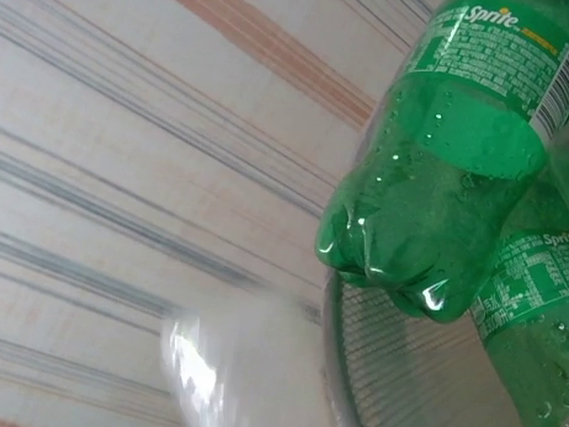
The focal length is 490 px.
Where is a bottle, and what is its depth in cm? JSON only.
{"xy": [494, 75], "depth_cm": 15.2}
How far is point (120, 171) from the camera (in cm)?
47.2
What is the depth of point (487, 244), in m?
0.161
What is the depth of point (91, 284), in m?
0.515
